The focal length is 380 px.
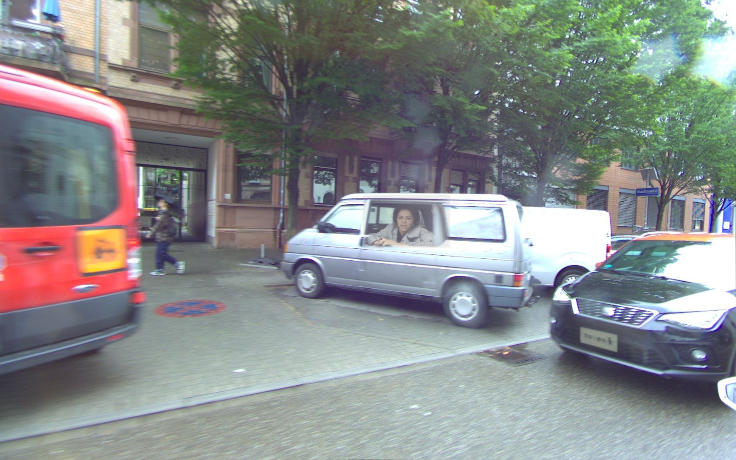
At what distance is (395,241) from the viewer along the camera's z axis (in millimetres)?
6142

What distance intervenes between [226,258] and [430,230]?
22.7 ft

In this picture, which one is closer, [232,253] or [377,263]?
[377,263]

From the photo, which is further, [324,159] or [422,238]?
[324,159]

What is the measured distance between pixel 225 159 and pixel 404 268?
9.18m

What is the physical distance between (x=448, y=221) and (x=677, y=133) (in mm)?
18711

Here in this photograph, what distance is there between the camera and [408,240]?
607 cm

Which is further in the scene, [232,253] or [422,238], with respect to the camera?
[232,253]

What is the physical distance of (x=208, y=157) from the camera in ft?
47.3

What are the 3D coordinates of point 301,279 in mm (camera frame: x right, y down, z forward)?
(-1289, 837, 7038)

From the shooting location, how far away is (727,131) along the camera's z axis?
17043mm

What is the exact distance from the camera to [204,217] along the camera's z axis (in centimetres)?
1531

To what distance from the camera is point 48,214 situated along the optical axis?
9.36 ft

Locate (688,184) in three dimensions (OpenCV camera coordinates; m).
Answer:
(21.05, -3.08, 25.05)

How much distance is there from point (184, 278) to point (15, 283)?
5385 millimetres

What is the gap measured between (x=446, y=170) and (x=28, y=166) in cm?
1626

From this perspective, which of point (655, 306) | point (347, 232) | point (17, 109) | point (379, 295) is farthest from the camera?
point (379, 295)

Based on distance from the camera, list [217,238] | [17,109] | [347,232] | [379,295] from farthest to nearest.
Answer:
[217,238] > [379,295] > [347,232] > [17,109]

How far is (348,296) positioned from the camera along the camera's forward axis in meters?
7.10

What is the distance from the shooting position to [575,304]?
4.15 m

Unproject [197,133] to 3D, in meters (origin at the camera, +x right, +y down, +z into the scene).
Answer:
(-5.96, -3.27, 12.99)

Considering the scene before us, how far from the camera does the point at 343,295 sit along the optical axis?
23.7 ft

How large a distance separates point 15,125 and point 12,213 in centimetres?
61
